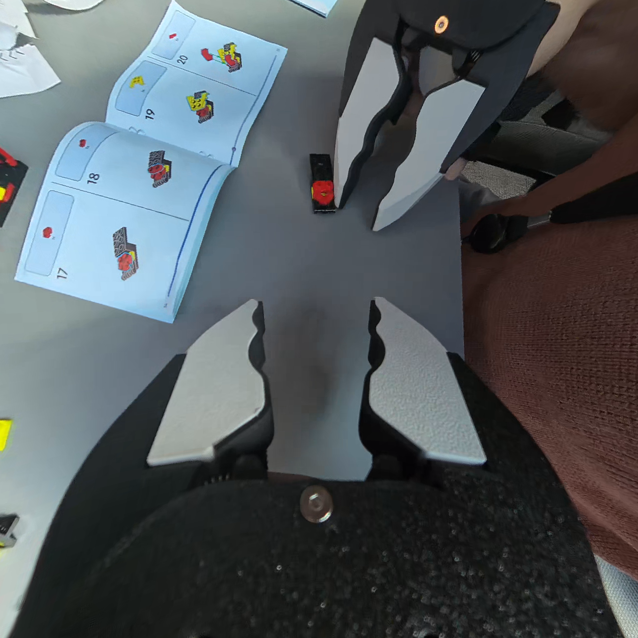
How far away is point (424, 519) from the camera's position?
0.047 m

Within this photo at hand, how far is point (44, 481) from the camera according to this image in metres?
0.150

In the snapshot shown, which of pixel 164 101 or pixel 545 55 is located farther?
pixel 164 101

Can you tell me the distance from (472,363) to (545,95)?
0.888m

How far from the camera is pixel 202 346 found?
0.304 feet

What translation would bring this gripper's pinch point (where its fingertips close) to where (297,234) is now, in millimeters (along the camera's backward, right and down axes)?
(-61, -16, -55)

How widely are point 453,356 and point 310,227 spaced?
152mm

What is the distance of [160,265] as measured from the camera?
0.567 ft

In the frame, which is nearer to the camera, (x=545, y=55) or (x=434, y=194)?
(x=545, y=55)

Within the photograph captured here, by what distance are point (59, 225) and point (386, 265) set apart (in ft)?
0.729

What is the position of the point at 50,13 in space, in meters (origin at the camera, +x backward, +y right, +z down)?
(-0.217, -0.218, -0.248)

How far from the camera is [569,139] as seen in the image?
1.144ft

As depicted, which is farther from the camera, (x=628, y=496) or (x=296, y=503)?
(x=628, y=496)

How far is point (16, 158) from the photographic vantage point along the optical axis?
18.9 cm

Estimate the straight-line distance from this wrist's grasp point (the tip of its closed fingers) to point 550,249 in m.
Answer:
0.170

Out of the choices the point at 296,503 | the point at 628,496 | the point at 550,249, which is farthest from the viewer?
the point at 550,249

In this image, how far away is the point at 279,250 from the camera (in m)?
0.199

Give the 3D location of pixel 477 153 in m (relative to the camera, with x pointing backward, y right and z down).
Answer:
(-0.352, 0.207, -0.217)

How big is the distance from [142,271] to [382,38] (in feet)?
0.650

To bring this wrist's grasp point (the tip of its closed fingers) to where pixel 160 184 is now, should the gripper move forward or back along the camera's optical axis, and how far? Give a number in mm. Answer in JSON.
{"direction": "forward", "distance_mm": 35}

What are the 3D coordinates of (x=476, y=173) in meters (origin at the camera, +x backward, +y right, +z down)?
(-1.148, 0.673, -0.623)

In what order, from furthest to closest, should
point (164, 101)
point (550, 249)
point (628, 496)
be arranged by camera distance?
point (164, 101) → point (550, 249) → point (628, 496)

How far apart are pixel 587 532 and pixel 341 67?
0.409 meters

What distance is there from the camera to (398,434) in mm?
65

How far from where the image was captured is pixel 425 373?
0.272 ft

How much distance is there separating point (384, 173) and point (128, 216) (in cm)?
19.5

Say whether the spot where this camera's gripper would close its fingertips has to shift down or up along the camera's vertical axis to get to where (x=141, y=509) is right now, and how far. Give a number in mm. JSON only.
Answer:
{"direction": "down", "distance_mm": 46}
